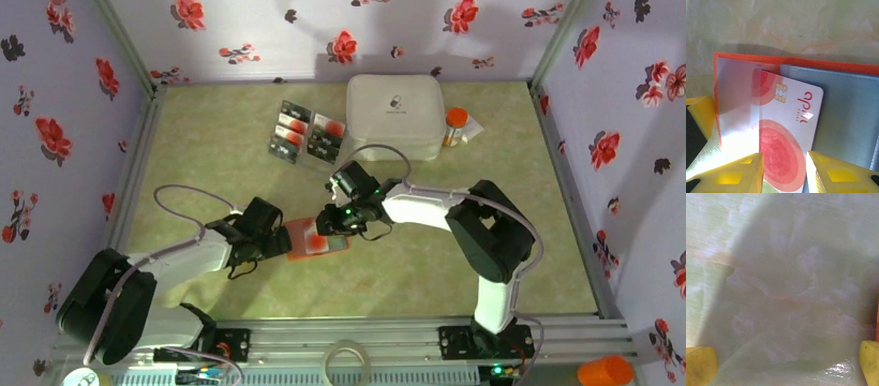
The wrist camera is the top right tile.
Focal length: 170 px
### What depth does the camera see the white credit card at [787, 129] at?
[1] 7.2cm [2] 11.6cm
2

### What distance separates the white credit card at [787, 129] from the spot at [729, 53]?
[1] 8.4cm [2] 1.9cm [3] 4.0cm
1

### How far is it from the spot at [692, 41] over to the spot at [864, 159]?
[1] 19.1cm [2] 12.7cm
1

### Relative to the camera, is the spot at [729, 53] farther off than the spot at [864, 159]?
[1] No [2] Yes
2

